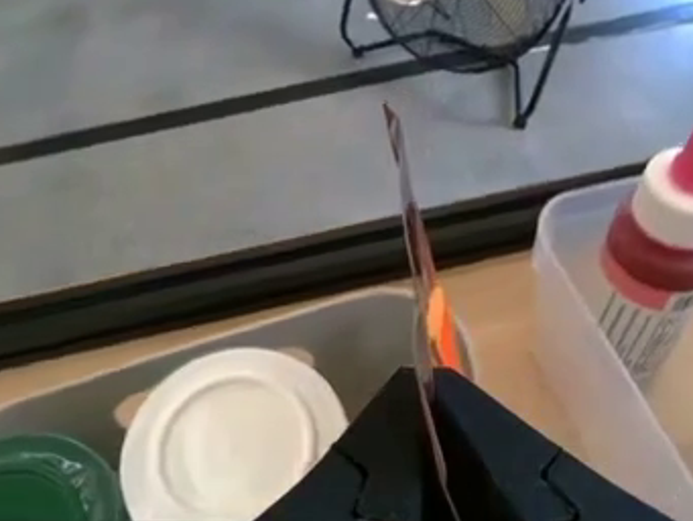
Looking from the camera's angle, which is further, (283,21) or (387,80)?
(283,21)

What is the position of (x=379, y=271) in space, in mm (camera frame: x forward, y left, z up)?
(277, -14, -5)

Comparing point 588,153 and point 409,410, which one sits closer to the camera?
point 409,410

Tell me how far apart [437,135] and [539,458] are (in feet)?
5.173

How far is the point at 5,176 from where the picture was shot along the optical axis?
5.316 ft

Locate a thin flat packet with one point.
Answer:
(411, 243)

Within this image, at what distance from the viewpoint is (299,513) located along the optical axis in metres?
0.060

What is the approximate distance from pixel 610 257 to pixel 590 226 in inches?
0.88

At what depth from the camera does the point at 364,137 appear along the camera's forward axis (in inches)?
63.64

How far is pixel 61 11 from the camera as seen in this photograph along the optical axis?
2.097 meters

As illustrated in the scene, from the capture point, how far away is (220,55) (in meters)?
1.878

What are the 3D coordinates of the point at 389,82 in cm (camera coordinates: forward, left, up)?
(174.9, -11.4, 46.8)

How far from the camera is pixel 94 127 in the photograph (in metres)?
1.718

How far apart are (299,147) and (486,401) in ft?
5.102

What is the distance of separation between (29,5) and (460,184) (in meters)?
1.555

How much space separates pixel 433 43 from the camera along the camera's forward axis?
5.390ft

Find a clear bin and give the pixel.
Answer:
(51,416)

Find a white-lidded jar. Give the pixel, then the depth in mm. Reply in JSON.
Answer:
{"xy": [230, 440], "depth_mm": 126}

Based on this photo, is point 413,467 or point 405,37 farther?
point 405,37

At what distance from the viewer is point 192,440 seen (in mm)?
126
